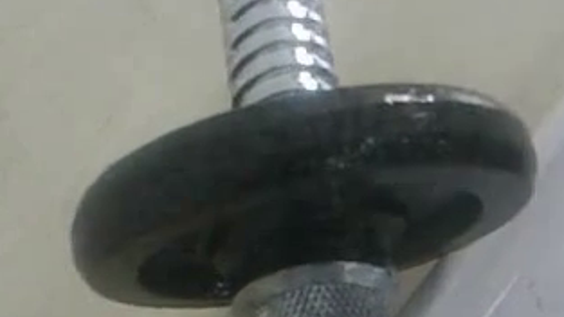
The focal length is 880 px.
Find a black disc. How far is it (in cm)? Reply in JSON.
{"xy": [382, 173], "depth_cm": 13.4}
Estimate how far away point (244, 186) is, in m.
0.130
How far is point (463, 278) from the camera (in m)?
0.211
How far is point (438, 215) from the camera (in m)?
0.162
